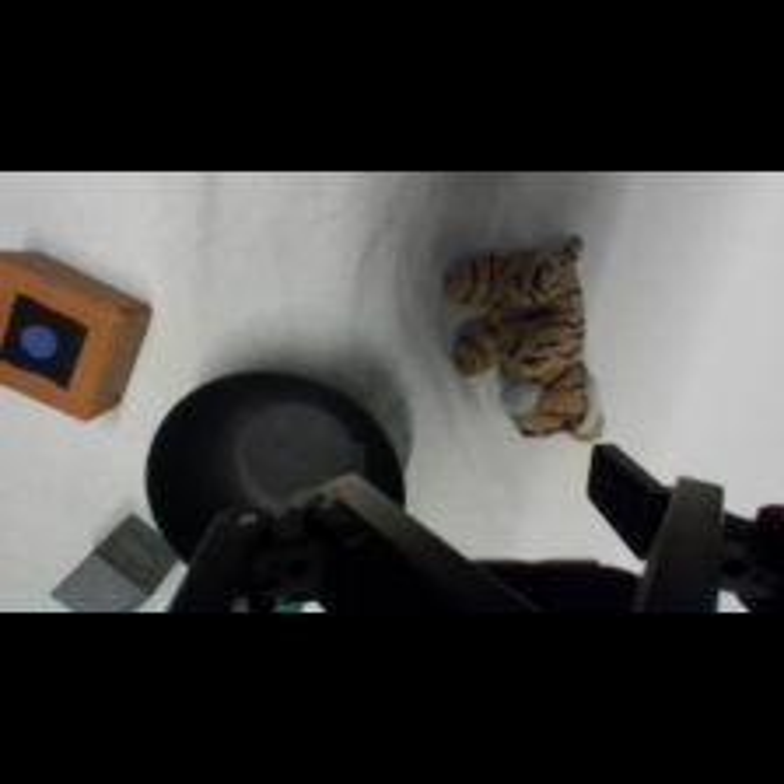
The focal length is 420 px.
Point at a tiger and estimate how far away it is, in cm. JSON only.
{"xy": [526, 341], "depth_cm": 25.5}
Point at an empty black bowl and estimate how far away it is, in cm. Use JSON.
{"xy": [271, 456], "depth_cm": 34.2}
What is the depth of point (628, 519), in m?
0.123
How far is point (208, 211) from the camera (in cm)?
29.5
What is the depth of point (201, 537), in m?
0.313
